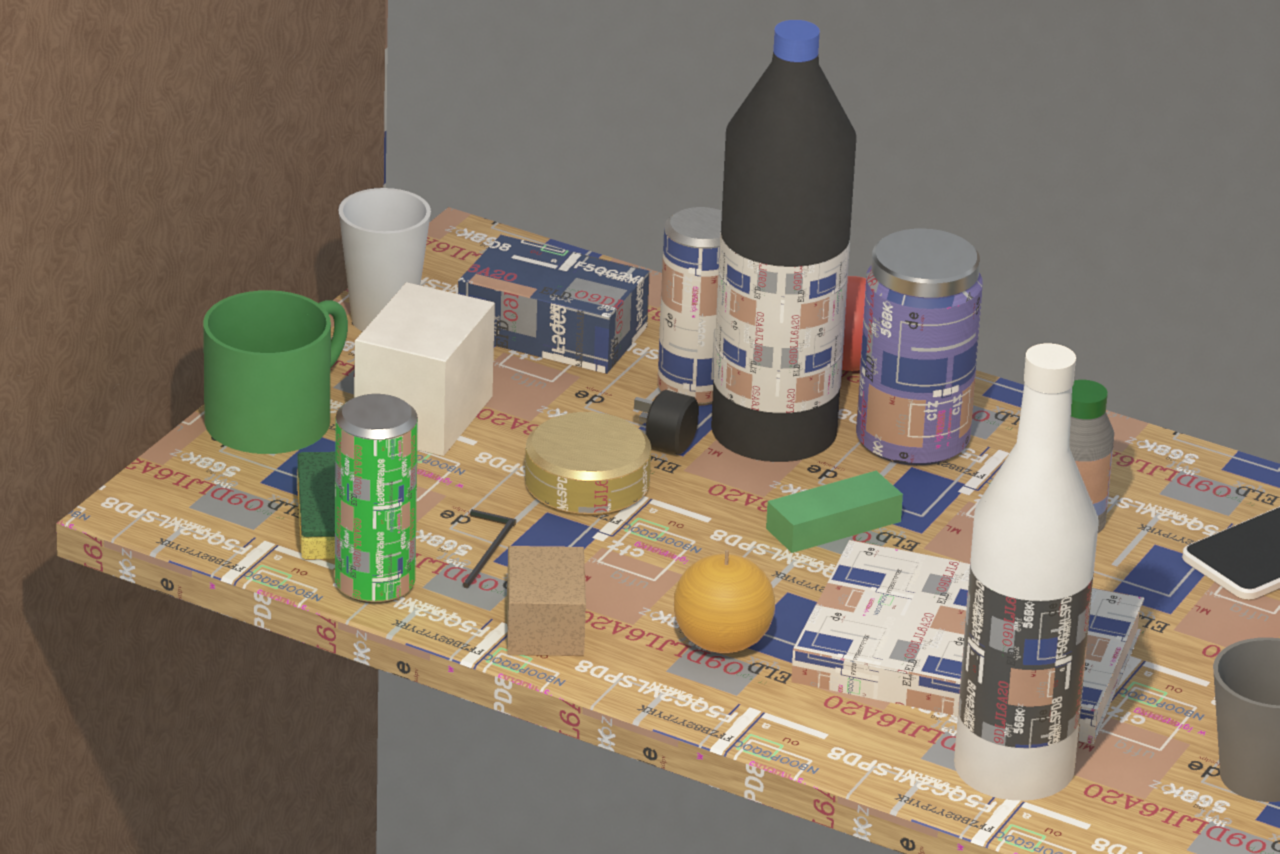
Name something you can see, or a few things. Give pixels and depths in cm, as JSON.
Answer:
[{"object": "cup", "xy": [381, 247], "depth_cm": 366.2}, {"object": "plug", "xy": [669, 420], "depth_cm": 356.7}]

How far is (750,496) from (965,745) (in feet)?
1.15

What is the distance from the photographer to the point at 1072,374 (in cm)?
312.9

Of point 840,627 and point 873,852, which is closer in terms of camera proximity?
point 840,627

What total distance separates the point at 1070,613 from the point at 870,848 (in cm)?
136.0

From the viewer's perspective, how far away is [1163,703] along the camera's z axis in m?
3.35

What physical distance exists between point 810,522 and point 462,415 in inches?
10.64

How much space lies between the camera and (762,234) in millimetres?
3494

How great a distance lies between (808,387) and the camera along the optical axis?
355.9 centimetres

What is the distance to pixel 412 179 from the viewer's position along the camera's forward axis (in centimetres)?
551.1

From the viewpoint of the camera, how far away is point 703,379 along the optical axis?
362.8cm

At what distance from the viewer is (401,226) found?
3.72 m

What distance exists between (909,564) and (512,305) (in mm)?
403

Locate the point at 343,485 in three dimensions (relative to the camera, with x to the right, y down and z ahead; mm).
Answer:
(-192, 38, 3377)

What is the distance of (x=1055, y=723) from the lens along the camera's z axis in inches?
127.25

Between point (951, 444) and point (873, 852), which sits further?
point (873, 852)

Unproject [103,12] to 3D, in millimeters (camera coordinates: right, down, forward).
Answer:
(-358, -276, 3477)

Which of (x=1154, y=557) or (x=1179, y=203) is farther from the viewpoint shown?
(x=1179, y=203)
